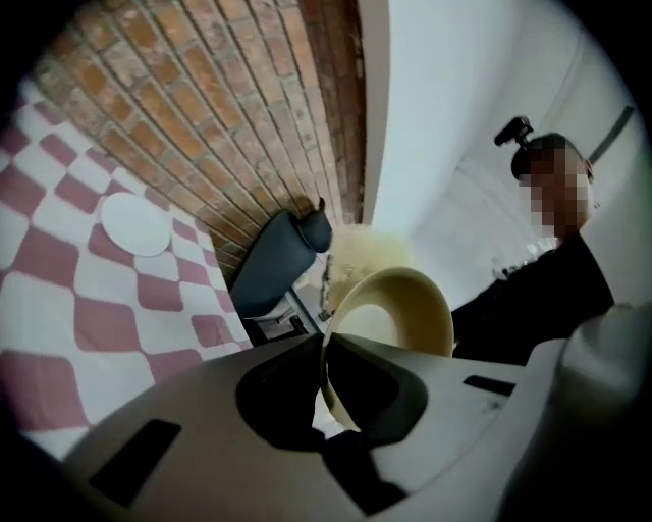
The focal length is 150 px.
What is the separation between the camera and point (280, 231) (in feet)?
1.744

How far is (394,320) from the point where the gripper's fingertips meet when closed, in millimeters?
68

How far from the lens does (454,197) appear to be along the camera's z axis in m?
1.548

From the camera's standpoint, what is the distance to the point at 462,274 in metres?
1.744

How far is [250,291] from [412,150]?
97.0 centimetres

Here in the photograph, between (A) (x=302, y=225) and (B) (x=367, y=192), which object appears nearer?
(A) (x=302, y=225)

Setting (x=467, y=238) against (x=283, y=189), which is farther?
(x=467, y=238)

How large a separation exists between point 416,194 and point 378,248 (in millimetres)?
1356

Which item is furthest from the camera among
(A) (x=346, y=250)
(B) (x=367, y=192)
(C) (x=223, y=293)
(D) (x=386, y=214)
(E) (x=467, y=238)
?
(E) (x=467, y=238)

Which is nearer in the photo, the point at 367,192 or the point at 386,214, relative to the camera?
the point at 367,192

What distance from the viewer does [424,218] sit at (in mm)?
1957

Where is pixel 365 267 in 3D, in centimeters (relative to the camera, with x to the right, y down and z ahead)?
(3.0, 0.7, 11.6)

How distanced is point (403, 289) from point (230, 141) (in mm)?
500

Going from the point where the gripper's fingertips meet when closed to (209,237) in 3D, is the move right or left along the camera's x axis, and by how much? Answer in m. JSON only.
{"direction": "left", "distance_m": 0.388}

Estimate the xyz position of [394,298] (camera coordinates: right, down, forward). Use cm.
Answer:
(6.4, 3.7, 13.5)

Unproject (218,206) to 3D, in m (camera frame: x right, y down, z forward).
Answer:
(-0.349, -0.172, 0.434)

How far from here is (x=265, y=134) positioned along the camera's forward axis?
1.162ft

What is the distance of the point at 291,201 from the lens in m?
0.633

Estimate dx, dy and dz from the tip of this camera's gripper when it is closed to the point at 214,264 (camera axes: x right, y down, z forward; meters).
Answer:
(-0.319, -0.038, 0.270)

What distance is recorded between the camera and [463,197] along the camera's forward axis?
57.13 inches

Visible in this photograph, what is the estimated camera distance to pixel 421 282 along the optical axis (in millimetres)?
125

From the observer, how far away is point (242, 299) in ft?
1.874

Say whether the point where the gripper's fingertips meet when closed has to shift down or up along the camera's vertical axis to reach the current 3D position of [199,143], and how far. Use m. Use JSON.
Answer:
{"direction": "up", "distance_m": 0.339}

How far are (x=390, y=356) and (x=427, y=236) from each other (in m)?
2.438

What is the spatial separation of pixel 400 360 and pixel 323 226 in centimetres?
72.1

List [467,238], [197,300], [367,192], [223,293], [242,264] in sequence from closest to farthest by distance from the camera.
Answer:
[197,300], [223,293], [242,264], [367,192], [467,238]

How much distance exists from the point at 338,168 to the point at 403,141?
12.04 inches
